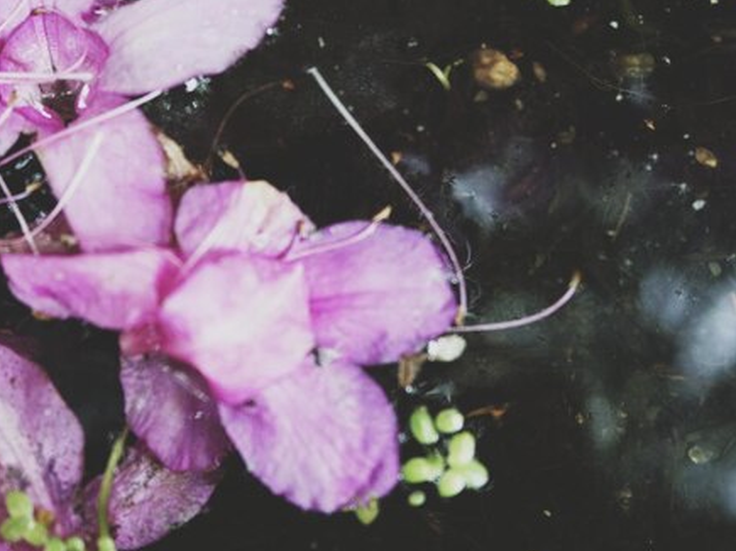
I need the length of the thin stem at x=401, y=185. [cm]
Physically, the thin stem at x=401, y=185 is about 3.6 centimeters in length.

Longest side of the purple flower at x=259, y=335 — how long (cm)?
The estimated length of the purple flower at x=259, y=335 is 4.7 centimeters.

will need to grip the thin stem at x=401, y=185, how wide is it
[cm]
A grasp on the thin stem at x=401, y=185 requires a jaw opening of about 0.1 centimeters.

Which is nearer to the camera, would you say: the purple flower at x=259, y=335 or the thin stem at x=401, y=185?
Of the purple flower at x=259, y=335 and the thin stem at x=401, y=185, the camera is closer to the purple flower.

